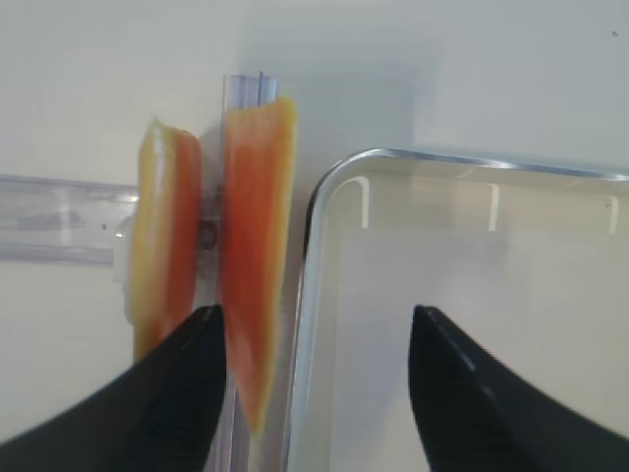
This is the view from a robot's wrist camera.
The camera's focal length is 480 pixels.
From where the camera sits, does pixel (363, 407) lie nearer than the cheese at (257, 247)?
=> no
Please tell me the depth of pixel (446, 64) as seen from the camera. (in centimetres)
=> 21 centimetres
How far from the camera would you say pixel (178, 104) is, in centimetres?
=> 20 centimetres
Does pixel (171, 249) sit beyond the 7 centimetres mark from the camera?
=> yes
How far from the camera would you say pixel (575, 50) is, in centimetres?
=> 21 centimetres
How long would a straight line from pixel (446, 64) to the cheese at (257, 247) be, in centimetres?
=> 13 centimetres
